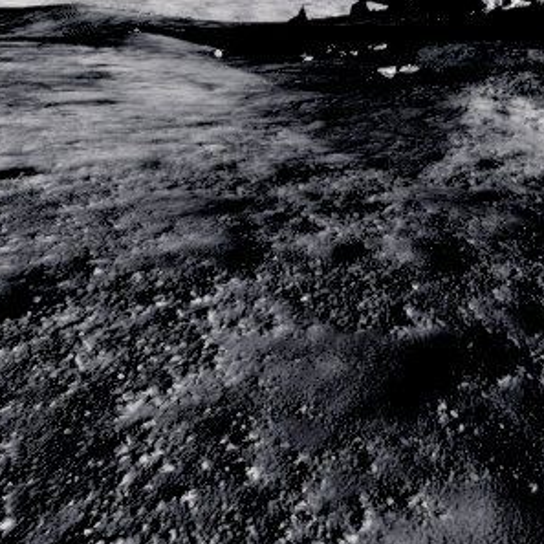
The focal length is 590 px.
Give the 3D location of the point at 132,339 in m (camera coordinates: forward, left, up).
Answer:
(4.08, 0.97, -0.48)

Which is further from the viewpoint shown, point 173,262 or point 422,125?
point 422,125

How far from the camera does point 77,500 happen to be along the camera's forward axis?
8.69ft

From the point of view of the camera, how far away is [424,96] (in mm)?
18405

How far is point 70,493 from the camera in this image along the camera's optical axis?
2.69m

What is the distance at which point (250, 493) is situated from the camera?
2756mm

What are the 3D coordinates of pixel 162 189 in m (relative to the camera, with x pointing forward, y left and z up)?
(8.00, 1.50, 1.11)

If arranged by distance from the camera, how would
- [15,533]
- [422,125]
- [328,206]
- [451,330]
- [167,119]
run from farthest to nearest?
[422,125], [167,119], [328,206], [451,330], [15,533]

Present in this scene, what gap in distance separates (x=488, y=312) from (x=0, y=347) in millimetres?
3738

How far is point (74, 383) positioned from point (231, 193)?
16.2 ft

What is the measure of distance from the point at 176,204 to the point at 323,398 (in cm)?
442

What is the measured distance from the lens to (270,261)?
5740mm

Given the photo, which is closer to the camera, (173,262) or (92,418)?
(92,418)

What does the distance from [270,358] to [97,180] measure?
17.1 ft

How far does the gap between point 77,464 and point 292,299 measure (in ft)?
8.02

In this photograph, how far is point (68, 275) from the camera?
5042 millimetres

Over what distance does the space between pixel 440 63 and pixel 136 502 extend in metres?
27.4

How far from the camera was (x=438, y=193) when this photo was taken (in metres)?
9.01

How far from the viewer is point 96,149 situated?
32.0ft

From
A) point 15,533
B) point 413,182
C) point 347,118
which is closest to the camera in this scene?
point 15,533

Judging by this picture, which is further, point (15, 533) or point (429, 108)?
point (429, 108)

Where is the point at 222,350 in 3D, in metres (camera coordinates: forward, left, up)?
(4.03, 0.34, -0.55)

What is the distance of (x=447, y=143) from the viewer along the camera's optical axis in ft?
39.8
